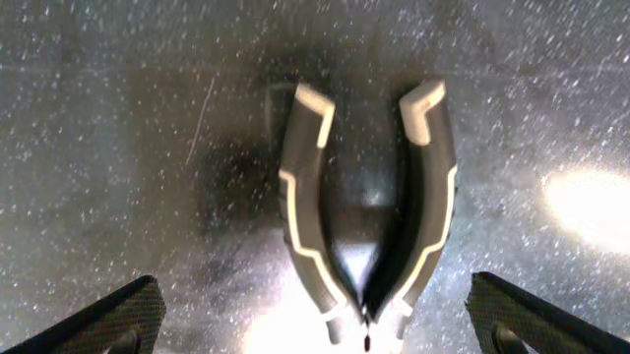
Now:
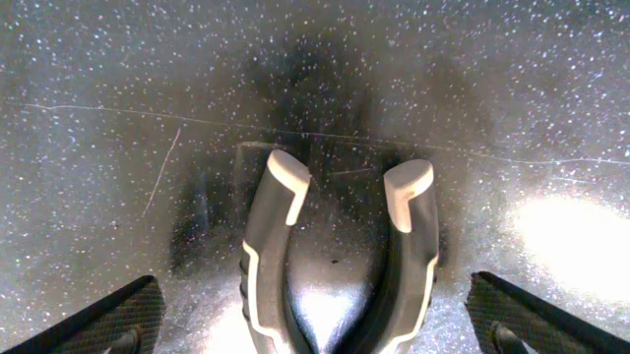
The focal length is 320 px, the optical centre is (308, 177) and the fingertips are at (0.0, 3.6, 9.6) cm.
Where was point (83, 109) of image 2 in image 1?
[128, 69]
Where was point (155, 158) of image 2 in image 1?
[193, 108]
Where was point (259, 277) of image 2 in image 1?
[297, 200]
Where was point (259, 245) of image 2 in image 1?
[294, 169]
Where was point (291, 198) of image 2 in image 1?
[321, 120]
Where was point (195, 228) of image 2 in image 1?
[233, 171]
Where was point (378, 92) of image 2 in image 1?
[386, 25]
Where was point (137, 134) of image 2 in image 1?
[176, 87]
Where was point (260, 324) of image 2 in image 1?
[301, 245]
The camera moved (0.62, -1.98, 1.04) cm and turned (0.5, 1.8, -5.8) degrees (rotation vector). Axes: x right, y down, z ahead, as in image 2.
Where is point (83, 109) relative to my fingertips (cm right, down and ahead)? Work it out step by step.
In image 1: (128, 69)
Lens distortion: small
With the camera's turn undone = (128, 69) rotated by (-0.5, -1.8, 5.8) degrees = (127, 52)
Disparity in y = 52 - 109 = -57 px
Pixels from centre = 52 - 177 = -125 px
Depth = (focal length * move down - pixels from centre * move ahead) / disparity = (320 * (-1.98) - (-125) * 1.04) / (-57) = (-633.6 - (-130)) / (-57) = -503.6 / (-57) = 8.8 cm
Right of the camera = (x - centre x) * depth / focal length = (83 - 308) * 8.8 / 320 = -6.2 cm
Down from the camera = (y - centre y) * depth / focal length = (109 - 177) * 8.8 / 320 = -1.9 cm
From the fingertips = (right, down, depth) - fingertips = (-6.2, -1.9, 8.8) - (0.0, 3.6, 9.6) = (-6.2, -5.5, -0.8) cm
Between the fingers? no
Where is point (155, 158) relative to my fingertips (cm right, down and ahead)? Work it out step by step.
In image 1: (193, 108)
Lens distortion: small
With the camera's turn undone = (193, 108) rotated by (-0.5, -1.8, 5.8) degrees = (189, 98)
Disparity in y = 98 - 158 = -60 px
Pixels from centre = 98 - 177 = -79 px
Depth = (focal length * move down - pixels from centre * move ahead) / disparity = (320 * (-1.98) - (-79) * 1.04) / (-60) = (-633.6 - (-82.16)) / (-60) = -551.44 / (-60) = 9.2 cm
Right of the camera = (x - centre x) * depth / focal length = (155 - 308) * 9.2 / 320 = -4.4 cm
Down from the camera = (y - centre y) * depth / focal length = (158 - 177) * 9.2 / 320 = -0.5 cm
From the fingertips = (right, down, depth) - fingertips = (-4.4, -0.5, 9.2) - (0.0, 3.6, 9.6) = (-4.4, -4.1, -0.4) cm
Between the fingers? no
